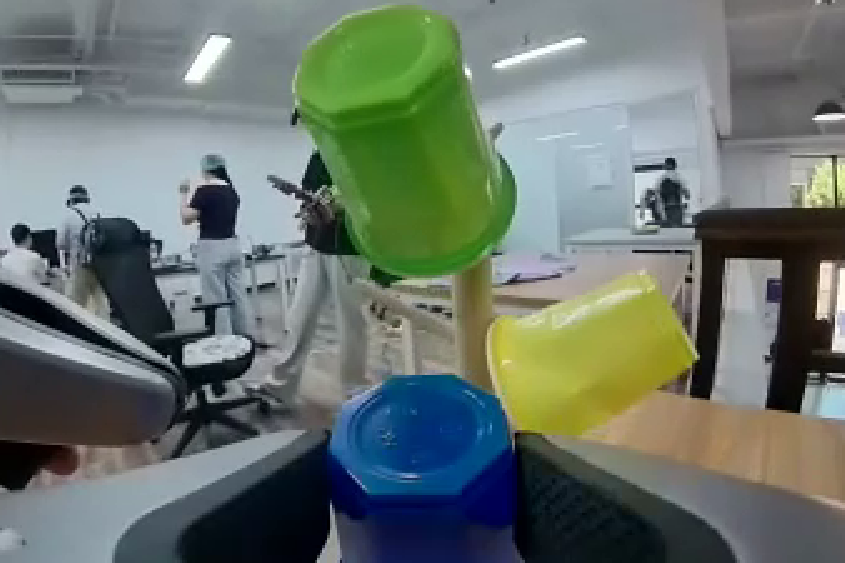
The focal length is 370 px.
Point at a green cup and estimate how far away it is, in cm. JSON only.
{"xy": [386, 103], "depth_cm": 9.1}
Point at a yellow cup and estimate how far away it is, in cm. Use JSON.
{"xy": [576, 361], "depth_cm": 14.8}
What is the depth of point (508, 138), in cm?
559.1
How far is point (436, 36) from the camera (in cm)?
9.3
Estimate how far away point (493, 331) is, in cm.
17.3
